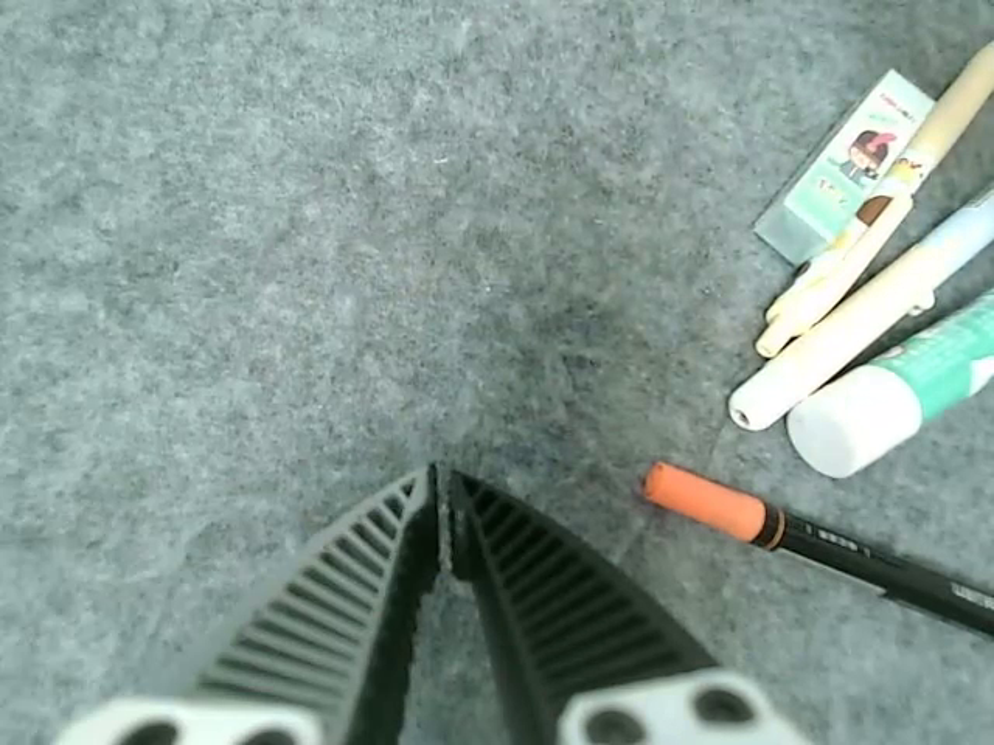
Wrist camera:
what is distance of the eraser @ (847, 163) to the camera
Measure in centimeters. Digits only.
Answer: 18.3
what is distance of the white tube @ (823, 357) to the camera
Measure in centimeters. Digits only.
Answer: 16.8
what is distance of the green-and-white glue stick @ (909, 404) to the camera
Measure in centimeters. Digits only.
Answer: 16.1
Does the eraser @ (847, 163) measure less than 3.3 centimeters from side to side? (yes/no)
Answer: Yes.
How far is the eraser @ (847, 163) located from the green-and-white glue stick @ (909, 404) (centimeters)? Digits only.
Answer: 6.6
